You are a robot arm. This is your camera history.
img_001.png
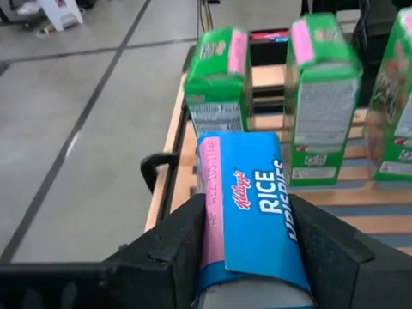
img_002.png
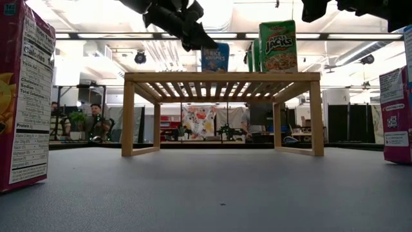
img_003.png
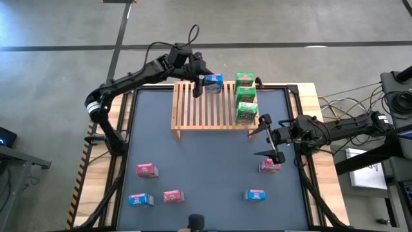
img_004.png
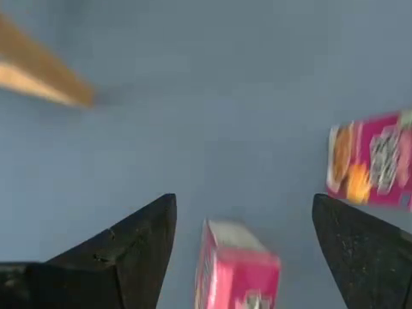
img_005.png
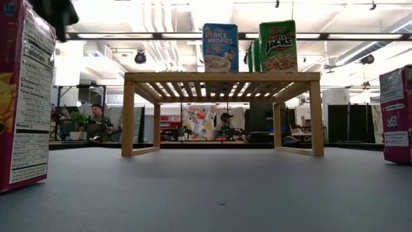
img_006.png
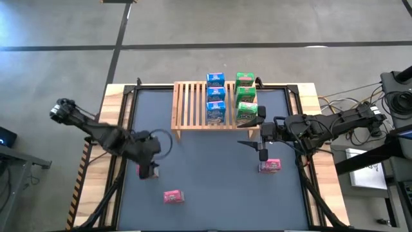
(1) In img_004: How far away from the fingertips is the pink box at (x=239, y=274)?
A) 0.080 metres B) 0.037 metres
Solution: A)
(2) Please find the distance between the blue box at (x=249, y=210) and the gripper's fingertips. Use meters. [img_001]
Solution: 0.020 metres
